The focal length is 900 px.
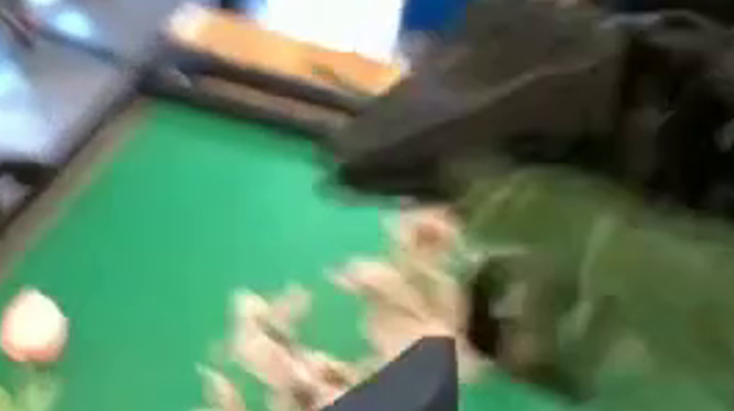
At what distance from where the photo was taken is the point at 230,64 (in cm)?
95.6

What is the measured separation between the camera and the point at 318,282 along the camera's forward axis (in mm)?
754

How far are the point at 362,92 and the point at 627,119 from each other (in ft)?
2.32

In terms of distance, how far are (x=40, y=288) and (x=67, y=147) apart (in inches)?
6.15

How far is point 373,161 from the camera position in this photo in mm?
224

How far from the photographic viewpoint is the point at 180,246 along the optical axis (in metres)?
0.78

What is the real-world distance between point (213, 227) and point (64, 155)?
0.15 m

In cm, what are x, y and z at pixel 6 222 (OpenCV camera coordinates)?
(-28.5, 1.4, 77.6)

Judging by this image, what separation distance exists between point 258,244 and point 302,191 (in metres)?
0.08

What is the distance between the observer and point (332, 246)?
786 millimetres

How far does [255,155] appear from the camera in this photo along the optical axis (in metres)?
0.87

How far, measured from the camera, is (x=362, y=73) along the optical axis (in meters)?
0.96

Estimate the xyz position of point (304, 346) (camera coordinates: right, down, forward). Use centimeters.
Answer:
(-4.5, 10.9, 70.4)

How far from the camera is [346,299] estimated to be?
743 mm

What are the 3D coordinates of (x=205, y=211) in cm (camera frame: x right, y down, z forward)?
(-13.5, 0.5, 80.9)

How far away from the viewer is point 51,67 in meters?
2.56
